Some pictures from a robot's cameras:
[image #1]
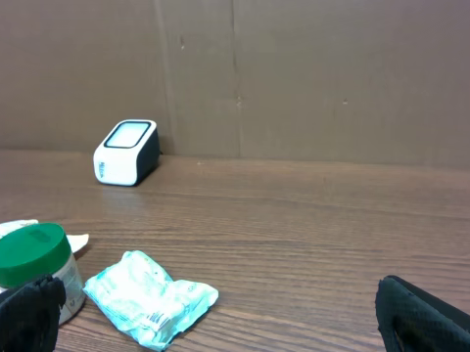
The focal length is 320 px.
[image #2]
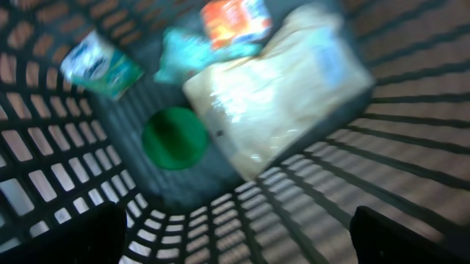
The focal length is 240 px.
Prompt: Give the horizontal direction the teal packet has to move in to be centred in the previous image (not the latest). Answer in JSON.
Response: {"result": "right"}

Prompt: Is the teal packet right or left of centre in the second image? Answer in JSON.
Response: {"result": "left"}

